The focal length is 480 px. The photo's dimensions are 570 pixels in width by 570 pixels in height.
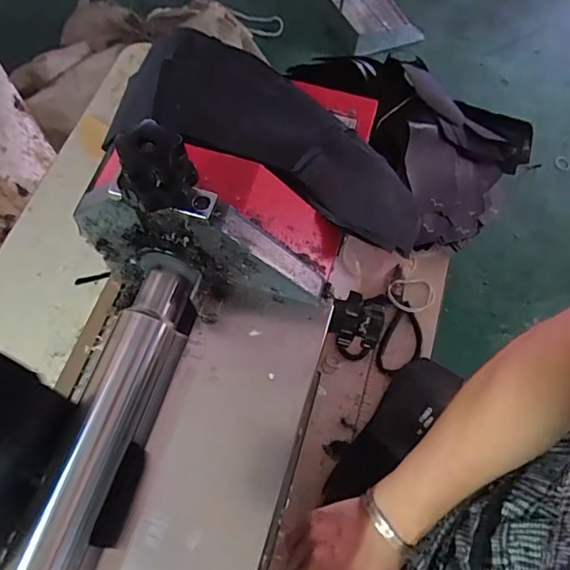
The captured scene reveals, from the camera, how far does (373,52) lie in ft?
6.43

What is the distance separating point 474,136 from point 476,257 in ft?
3.35

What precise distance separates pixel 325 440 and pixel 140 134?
0.38 m

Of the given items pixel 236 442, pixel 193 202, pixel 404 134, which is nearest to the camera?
pixel 193 202

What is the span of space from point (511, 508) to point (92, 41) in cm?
177.9

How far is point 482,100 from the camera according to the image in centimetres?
201.3

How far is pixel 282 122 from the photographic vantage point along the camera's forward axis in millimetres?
434

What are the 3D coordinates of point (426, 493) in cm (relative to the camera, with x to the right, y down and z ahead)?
(11.0, 16.3, 37.7)

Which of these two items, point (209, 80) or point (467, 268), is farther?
point (467, 268)

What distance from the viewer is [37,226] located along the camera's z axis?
625 millimetres

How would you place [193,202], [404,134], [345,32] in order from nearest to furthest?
1. [193,202]
2. [404,134]
3. [345,32]

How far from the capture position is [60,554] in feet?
0.99

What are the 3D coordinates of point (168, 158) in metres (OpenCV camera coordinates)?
(-0.063, -0.069, 0.263)

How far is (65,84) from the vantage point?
49.23 inches

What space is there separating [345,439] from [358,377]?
72 mm

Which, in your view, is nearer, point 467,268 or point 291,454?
point 291,454

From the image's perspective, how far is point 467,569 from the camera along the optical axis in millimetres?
337

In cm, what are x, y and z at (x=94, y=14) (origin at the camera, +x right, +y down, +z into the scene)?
(-62.9, -89.5, 160.2)

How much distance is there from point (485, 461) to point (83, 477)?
0.940ft

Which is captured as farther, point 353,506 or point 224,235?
point 353,506

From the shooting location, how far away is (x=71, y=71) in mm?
1244

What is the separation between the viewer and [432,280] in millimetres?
615

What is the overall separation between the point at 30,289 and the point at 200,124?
0.33 metres
